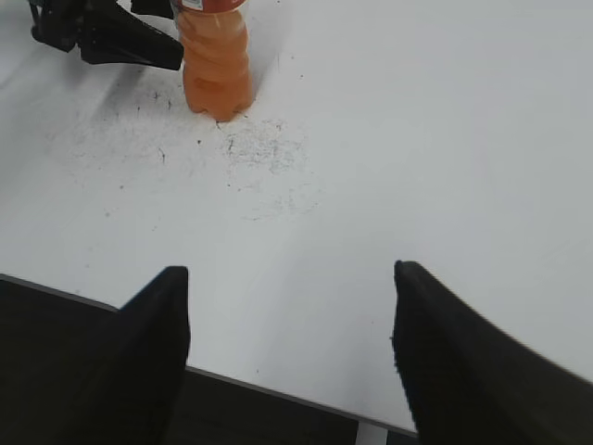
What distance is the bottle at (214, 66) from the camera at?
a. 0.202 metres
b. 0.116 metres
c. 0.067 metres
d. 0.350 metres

d.

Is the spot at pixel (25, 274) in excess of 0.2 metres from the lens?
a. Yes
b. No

a.

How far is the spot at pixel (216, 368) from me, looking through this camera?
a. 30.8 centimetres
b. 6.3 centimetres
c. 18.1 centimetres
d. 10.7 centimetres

a.

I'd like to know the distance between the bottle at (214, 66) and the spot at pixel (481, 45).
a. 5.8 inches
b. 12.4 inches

b.

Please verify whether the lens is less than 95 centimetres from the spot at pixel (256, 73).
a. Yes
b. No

a.

